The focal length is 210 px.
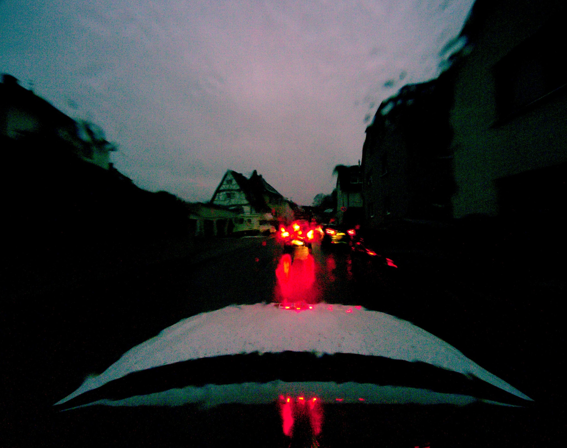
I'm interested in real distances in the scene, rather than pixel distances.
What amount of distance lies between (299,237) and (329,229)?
247 cm

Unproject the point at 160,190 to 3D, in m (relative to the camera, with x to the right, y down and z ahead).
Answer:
(-5.06, -1.29, 8.48)

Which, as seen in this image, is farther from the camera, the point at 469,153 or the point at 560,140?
the point at 469,153

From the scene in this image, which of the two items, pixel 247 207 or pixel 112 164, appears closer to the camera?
pixel 112 164

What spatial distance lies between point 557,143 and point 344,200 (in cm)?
2850

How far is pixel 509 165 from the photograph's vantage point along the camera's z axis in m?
4.85

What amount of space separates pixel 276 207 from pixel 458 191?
4192 cm

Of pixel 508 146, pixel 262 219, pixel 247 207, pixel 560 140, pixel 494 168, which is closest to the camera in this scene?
pixel 560 140

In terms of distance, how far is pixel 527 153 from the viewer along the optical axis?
4.46m

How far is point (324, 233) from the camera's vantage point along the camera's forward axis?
13.3 metres

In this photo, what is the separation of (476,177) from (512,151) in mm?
1028

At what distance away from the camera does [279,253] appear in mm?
11486

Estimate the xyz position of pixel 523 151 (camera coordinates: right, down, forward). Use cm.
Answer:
(508, -150, 457)

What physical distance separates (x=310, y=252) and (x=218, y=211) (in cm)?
1902

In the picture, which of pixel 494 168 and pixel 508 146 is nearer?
pixel 508 146

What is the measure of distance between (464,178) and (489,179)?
826mm

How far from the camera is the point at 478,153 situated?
5.67 metres

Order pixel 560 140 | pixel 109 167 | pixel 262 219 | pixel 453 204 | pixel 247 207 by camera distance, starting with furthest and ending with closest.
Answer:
pixel 247 207 → pixel 262 219 → pixel 453 204 → pixel 109 167 → pixel 560 140

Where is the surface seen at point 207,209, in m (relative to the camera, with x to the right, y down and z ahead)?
(-9.41, -1.54, 24.90)

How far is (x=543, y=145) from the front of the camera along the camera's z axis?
4178mm

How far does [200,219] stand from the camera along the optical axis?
75.9ft

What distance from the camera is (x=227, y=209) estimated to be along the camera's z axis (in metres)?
29.8

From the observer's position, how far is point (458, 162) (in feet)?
21.0
